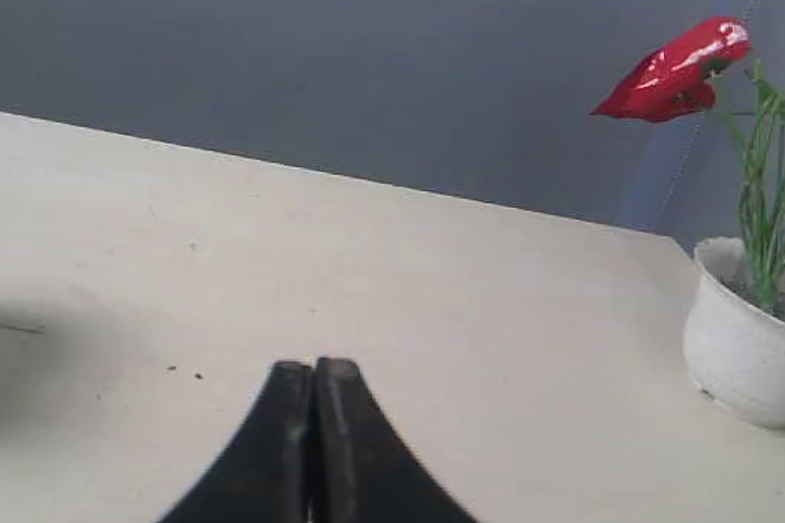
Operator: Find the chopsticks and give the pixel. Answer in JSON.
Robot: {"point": null}
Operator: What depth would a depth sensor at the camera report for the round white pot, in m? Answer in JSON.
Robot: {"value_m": 0.465}
